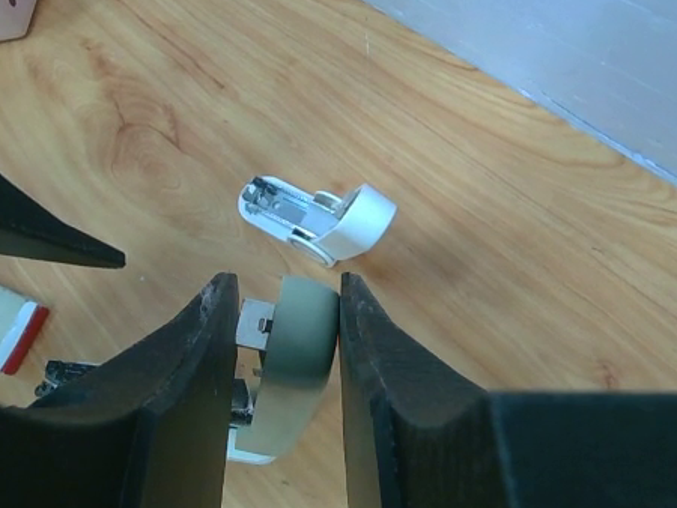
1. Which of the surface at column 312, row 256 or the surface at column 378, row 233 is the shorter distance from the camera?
The surface at column 378, row 233 is closer.
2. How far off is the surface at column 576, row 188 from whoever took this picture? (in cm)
Looks like 27.3 centimeters.
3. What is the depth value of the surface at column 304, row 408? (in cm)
The camera is 15.0 centimeters from the surface at column 304, row 408.
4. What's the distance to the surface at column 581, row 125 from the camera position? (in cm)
It's roughly 28.1 centimeters from the lens.
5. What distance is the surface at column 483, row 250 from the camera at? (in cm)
27.2 centimeters, roughly.
